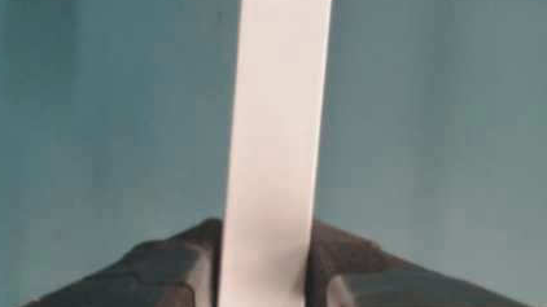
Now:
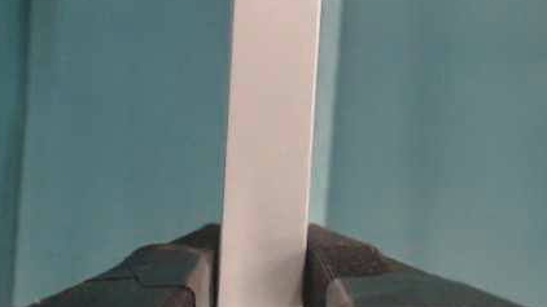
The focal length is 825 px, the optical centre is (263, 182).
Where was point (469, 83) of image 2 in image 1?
[491, 21]
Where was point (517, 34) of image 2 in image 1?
out of view
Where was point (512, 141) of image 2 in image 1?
[541, 94]
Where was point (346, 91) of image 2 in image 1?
[340, 29]
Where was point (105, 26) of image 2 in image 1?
out of view
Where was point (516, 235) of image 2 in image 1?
[541, 206]
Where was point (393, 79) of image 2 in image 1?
[398, 15]
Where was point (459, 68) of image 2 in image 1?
[479, 2]
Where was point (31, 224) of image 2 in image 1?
out of view
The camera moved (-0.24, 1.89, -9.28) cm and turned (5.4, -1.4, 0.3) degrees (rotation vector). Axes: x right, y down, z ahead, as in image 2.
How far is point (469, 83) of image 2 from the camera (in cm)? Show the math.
Same point in image 1: (491, 21)
Lens distortion: small
Without the rotation = (491, 21) rotated by (-5.4, 1.4, -0.3) degrees = (509, 98)
Parallax in x = 509 - 469 = 40 px
Pixels from centre = 509 - 263 = 246 px
Depth = (focal length * move right - pixels from centre * move ahead) / parallax = (825 * (-0.24) - 246 * (-9.28)) / 40 = (-198 - (-2282.88)) / 40 = 2084.88 / 40 = 52.1 cm
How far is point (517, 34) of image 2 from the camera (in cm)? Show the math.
Same point in image 1: out of view, so can't triangulate
Estimated depth ≈ 51.3 cm
